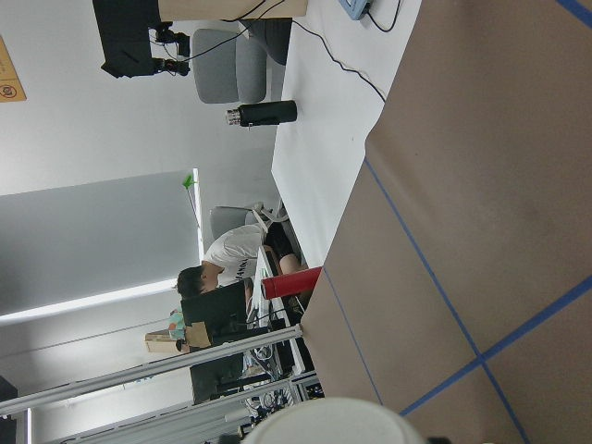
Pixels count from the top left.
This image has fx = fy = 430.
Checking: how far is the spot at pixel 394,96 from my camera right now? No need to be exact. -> 68 cm
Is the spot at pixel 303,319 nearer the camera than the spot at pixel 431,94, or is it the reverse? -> the spot at pixel 431,94
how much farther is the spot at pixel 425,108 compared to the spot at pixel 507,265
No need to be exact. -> 9 cm
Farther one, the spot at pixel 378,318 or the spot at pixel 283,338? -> the spot at pixel 283,338
